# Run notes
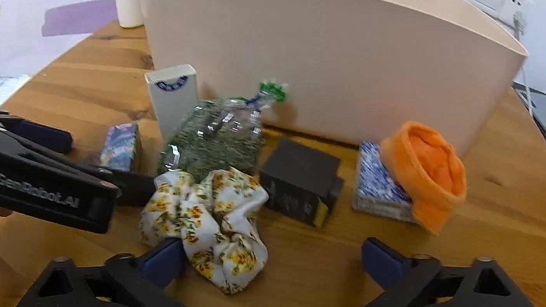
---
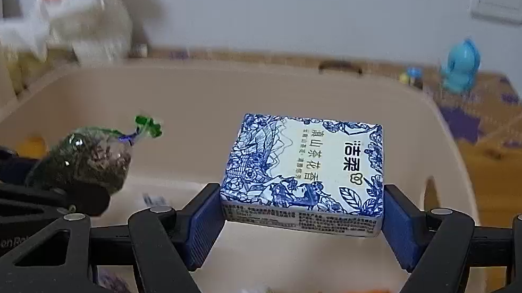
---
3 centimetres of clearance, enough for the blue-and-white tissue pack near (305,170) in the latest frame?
No
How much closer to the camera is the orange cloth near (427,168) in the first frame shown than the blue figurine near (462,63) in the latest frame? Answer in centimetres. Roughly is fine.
34 centimetres
